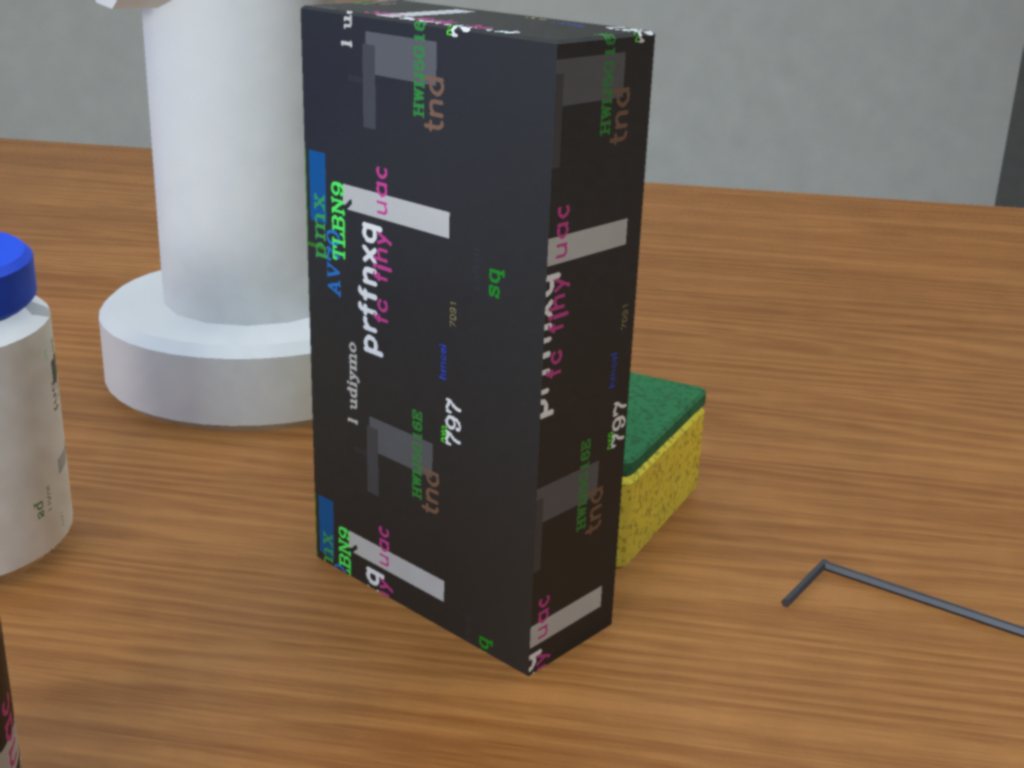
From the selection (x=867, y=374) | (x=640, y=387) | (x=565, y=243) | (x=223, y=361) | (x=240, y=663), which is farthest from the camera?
(x=867, y=374)

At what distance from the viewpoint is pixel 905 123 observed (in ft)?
10.45

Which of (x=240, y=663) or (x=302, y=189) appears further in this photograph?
(x=302, y=189)

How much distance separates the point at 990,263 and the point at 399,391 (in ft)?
1.66

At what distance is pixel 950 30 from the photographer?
3.08 meters

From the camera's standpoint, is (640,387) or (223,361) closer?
(640,387)

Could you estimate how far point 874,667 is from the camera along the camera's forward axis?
34.2cm

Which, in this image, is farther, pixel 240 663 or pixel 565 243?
pixel 240 663

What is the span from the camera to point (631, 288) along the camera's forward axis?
0.32 m

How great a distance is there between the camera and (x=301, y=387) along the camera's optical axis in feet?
1.54

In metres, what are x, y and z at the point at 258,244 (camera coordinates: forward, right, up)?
(0.469, -0.096, 0.053)

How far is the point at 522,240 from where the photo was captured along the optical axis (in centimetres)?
29.2

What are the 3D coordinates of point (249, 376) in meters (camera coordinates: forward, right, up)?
(0.461, -0.098, 0.003)

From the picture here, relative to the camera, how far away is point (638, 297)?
25.36 inches

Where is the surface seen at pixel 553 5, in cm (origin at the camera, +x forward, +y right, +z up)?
(328.4, 11.0, 100.3)

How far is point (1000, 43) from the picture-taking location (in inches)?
120.69

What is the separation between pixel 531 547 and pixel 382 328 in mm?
72

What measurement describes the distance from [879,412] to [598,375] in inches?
9.23

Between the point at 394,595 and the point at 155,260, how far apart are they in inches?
14.78

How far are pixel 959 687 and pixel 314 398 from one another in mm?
197

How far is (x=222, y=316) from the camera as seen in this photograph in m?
0.48

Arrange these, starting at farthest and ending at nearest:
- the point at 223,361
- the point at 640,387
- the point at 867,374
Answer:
the point at 867,374, the point at 223,361, the point at 640,387

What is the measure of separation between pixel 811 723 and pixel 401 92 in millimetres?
191
